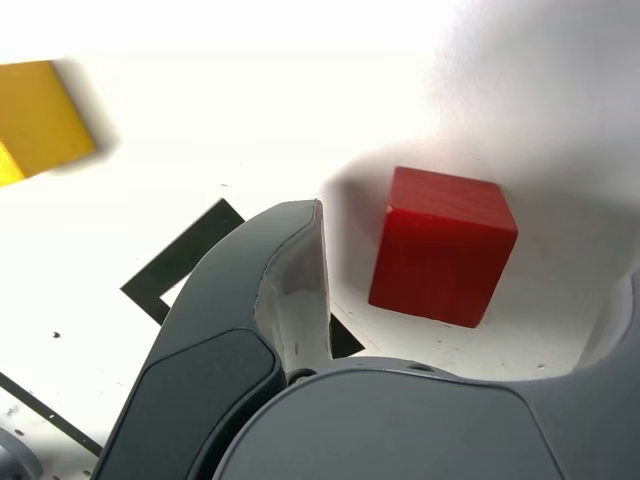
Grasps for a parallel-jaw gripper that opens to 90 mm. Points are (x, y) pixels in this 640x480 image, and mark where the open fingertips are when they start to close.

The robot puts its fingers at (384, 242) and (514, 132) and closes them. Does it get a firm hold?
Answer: No

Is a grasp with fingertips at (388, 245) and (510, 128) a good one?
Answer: No

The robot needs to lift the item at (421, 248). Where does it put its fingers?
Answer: [[342, 178], [518, 280]]

